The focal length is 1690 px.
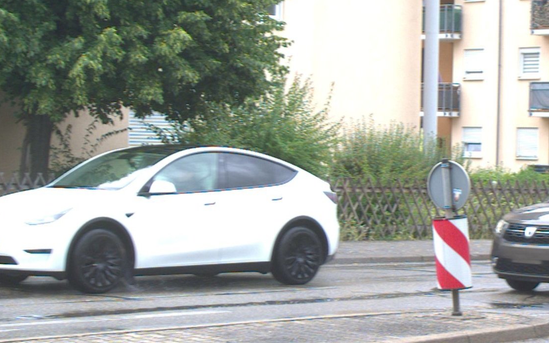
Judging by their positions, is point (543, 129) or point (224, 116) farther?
point (543, 129)

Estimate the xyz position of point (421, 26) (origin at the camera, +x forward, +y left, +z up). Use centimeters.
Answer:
(3637, -315, 308)

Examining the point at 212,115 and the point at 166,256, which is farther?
the point at 212,115

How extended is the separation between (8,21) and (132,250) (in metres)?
6.00

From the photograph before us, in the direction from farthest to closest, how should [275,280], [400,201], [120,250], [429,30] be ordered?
[429,30], [400,201], [275,280], [120,250]

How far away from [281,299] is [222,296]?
0.73 metres

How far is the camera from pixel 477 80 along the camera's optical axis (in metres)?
60.5

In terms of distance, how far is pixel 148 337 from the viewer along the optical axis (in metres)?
12.6

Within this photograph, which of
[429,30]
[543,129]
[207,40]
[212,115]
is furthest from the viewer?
[543,129]

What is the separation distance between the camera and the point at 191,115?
88.0 feet

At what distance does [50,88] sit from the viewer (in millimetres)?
25106

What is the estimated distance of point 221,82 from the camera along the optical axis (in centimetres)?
2511

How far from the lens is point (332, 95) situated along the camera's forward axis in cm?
3465

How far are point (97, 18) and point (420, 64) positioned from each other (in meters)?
14.3

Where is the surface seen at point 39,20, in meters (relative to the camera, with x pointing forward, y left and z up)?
(23.22, 3.22, 2.05)

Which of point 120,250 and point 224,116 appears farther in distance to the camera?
point 224,116

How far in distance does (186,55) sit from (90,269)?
5952 millimetres

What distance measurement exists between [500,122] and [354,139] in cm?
2526

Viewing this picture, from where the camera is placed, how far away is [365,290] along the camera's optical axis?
1955 centimetres

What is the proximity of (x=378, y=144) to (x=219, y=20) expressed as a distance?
958 centimetres

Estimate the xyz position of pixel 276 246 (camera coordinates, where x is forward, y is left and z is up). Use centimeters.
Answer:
(1944, -3, -86)

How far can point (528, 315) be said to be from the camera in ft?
55.1

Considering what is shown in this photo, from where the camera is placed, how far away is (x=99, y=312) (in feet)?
52.4
